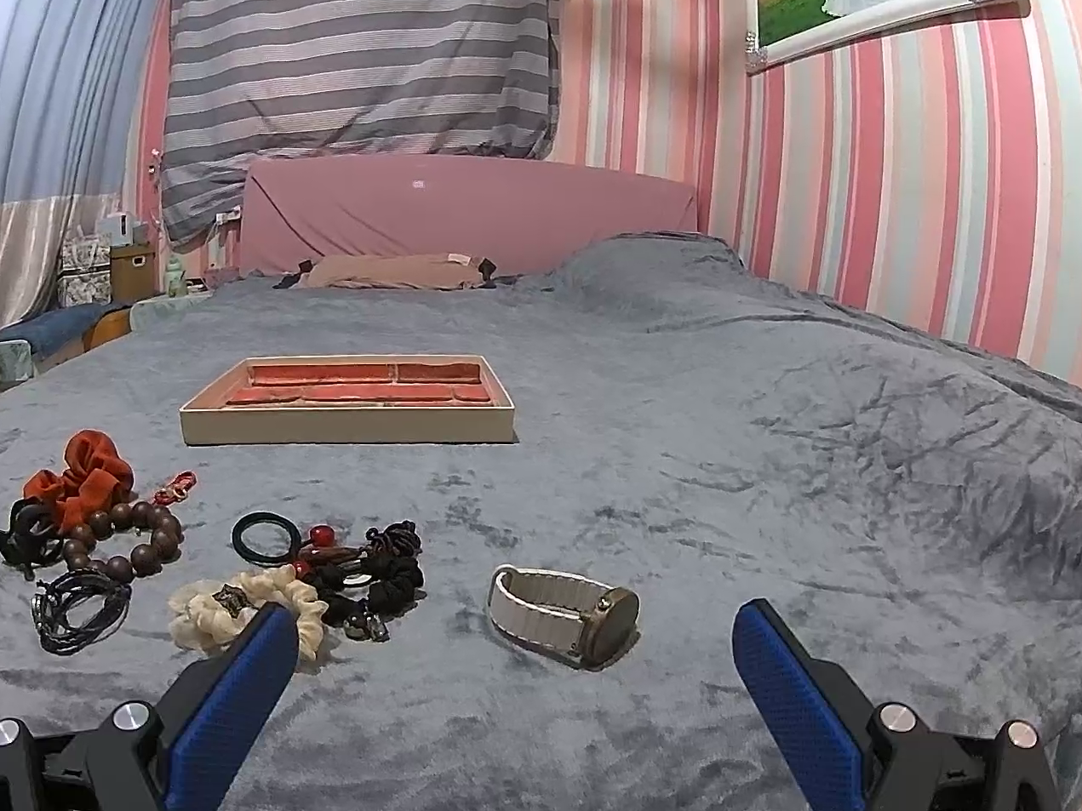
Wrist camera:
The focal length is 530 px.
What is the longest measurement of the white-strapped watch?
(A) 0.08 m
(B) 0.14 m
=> (A) 0.08 m
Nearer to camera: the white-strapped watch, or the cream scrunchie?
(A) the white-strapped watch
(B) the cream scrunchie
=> (B) the cream scrunchie
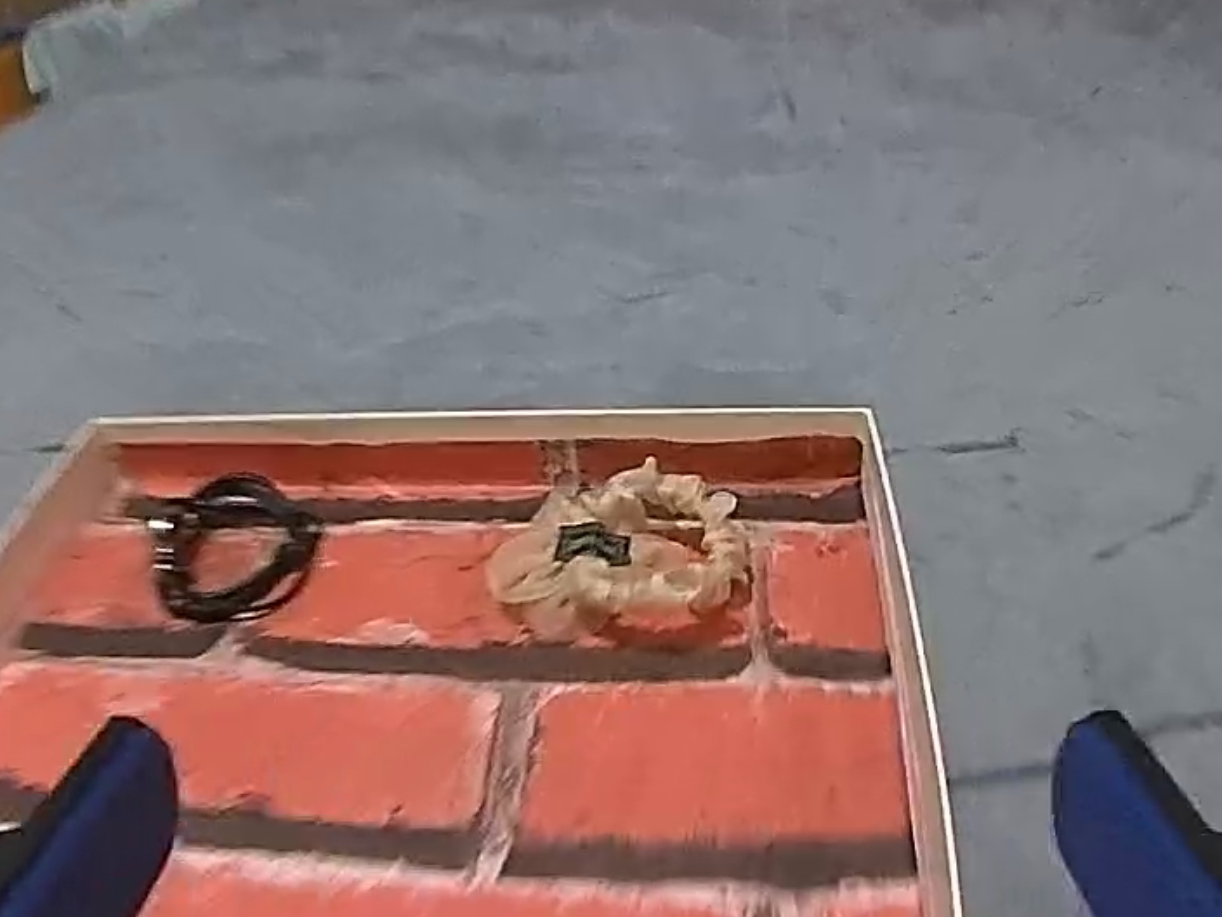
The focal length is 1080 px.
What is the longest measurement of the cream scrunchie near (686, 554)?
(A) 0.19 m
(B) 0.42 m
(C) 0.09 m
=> (C) 0.09 m
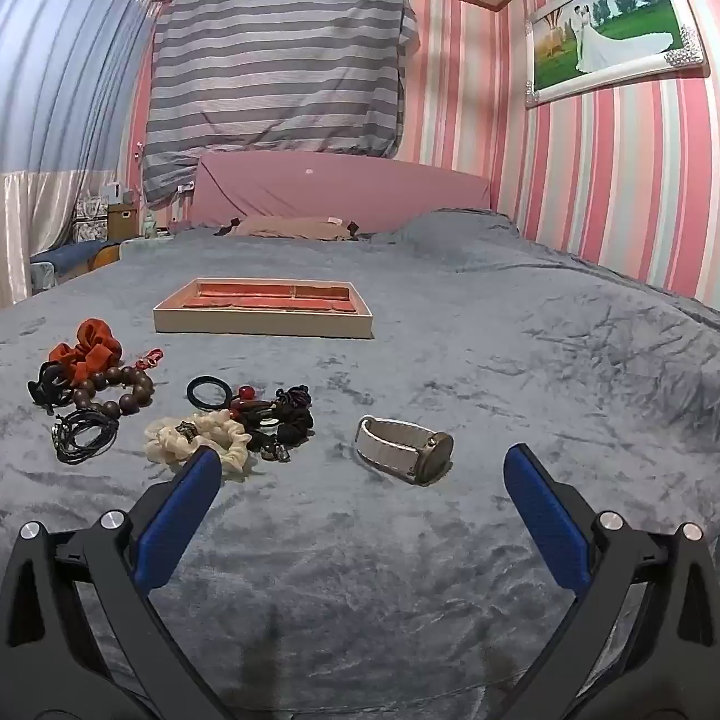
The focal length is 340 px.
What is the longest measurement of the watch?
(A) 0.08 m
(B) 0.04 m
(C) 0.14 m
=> (A) 0.08 m
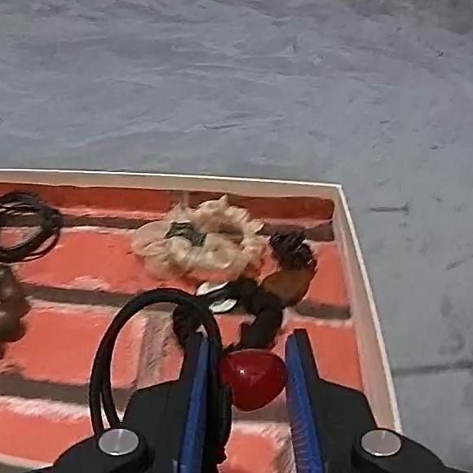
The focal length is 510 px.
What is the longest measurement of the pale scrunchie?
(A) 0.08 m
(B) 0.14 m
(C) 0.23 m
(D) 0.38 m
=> (A) 0.08 m
